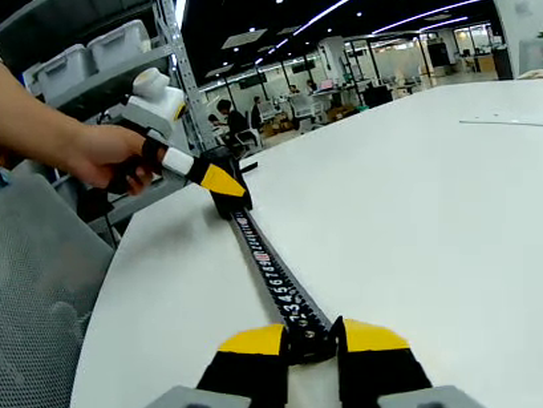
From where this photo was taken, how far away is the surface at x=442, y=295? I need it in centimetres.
11.9 cm.
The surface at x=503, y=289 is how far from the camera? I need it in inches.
3.9 in.
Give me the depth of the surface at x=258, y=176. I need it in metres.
0.496 m.
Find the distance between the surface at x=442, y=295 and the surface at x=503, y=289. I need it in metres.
0.034 m.
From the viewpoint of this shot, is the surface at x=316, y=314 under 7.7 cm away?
No.
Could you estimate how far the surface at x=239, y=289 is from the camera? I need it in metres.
0.199 m.
